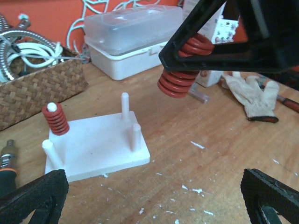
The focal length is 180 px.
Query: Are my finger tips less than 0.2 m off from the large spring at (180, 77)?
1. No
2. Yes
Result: 2
